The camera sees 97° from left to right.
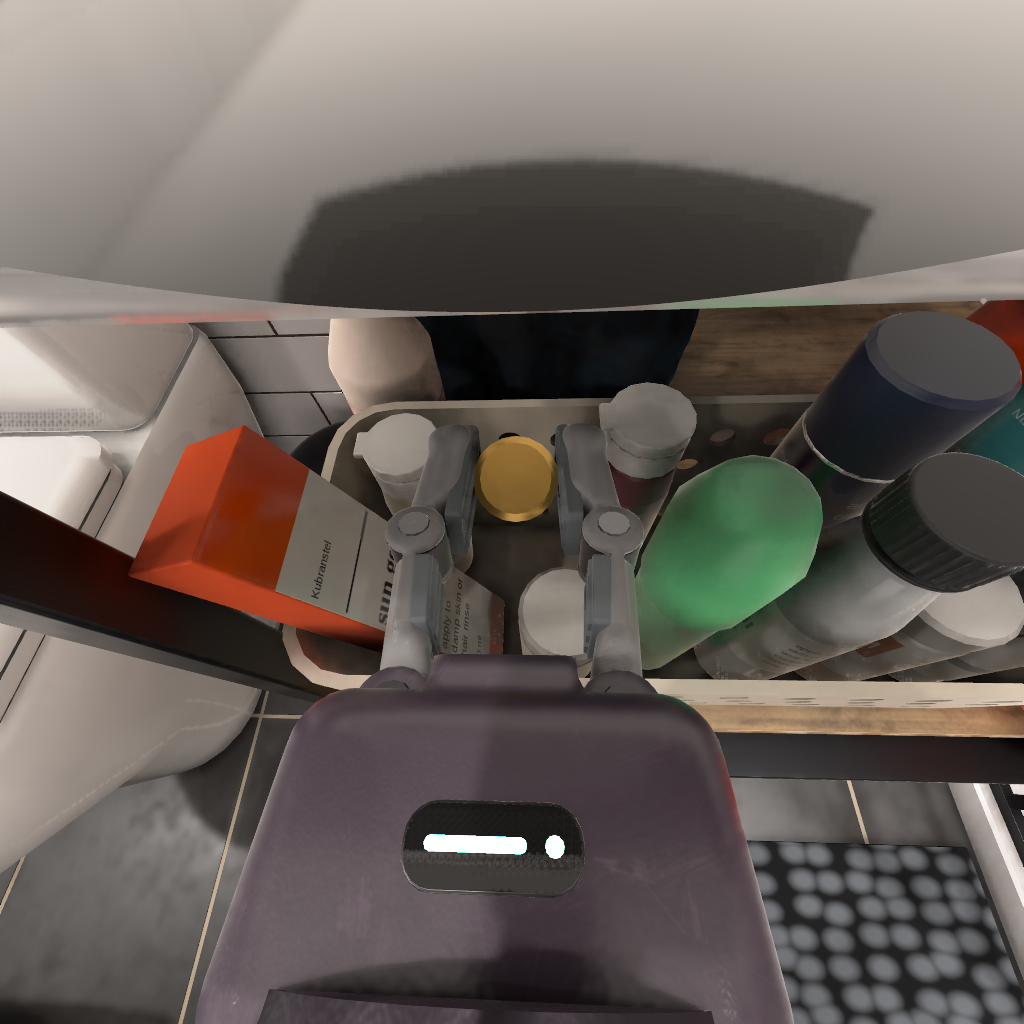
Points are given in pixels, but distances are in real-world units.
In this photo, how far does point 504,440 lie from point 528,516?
0.020m

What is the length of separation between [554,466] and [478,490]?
2.0cm

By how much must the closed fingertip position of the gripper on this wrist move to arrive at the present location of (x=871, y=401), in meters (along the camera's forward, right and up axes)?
(0.020, 0.111, 0.024)

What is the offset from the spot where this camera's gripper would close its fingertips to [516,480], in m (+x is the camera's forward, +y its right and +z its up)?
(-0.007, 0.000, -0.003)

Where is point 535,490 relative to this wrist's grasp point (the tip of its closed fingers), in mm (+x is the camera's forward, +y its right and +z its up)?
(-7, 5, -5)

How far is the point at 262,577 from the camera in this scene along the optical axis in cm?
12.2

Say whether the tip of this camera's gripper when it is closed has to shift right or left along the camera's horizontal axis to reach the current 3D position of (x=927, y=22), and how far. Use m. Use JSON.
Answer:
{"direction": "right", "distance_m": 0.028}

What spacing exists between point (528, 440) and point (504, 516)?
0.020 metres

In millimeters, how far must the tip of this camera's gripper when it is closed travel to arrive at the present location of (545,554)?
172

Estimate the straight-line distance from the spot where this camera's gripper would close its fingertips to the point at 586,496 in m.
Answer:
0.025

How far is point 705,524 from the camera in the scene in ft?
0.400

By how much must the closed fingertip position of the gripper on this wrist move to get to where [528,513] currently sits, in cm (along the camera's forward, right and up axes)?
(-0.6, 0.3, -1.1)

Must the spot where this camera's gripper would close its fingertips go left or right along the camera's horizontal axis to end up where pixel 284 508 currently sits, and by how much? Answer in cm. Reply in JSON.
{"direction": "left", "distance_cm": 6.9}

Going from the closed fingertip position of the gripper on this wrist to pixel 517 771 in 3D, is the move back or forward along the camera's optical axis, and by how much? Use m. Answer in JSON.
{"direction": "back", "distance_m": 0.068}

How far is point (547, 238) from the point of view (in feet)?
0.069

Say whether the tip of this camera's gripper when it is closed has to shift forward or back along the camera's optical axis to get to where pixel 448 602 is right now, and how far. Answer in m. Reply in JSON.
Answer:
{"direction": "forward", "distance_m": 0.087}

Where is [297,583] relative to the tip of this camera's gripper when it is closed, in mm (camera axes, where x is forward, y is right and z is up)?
(13, -65, -32)

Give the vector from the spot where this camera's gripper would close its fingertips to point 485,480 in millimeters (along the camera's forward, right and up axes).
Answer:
(-6, -8, -3)

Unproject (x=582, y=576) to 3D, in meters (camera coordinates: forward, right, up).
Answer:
(0.103, 0.016, -0.015)

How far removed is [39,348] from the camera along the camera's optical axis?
378 millimetres
